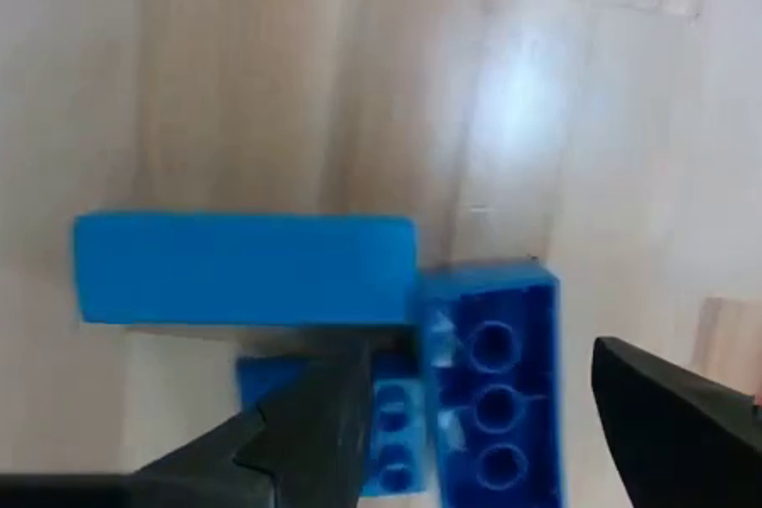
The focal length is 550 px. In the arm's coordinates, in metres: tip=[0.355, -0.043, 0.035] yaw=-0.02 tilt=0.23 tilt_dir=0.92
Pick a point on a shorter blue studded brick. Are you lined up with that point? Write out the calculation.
Shorter blue studded brick: at (485, 397)
Where the gripper would land: (475, 334)
Offset right in the image ≈ 0.003 m
Offset up in the image ≈ -0.016 m
Image right, in the arm's axes = (cos(yaw), sin(yaw)) = (cos(-0.02), sin(-0.02)) = (1.000, -0.020)
Image up, in the arm's axes = (-sin(yaw), cos(yaw)) = (0.020, 1.000)
Move = offset right × image right + offset up × image up = 0.003 × (1.000, -0.020) + (-0.016) × (0.020, 1.000) = (0.003, -0.016) m
Target = tip + move = (0.355, -0.043) + (0.003, -0.016) = (0.358, -0.059) m
Length of the move = √(0.003² + (-0.016)²) = 0.016 m
Lined up (within 0.02 m)? 0.016 < 0.02, so yes
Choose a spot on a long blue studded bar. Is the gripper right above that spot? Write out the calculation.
Long blue studded bar: at (242, 267)
Where the gripper would land: (475, 334)
Offset right in the image ≈ -0.051 m
Offset up in the image ≈ 0.015 m
Image right, in the arm's axes = (cos(yaw), sin(yaw)) = (cos(-0.02), sin(-0.02)) = (1.000, -0.020)
Image up, in the arm's axes = (-sin(yaw), cos(yaw)) = (0.020, 1.000)
Move = offset right × image right + offset up × image up = -0.051 × (1.000, -0.020) + 0.015 × (0.020, 1.000) = (-0.051, 0.016) m
Target = tip + move = (0.355, -0.043) + (-0.051, 0.016) = (0.304, -0.027) m
Length of the move = √((-0.051)² + 0.016²) = 0.053 m
Lined up (within 0.02 m)? 0.053 ≥ 0.02, so no
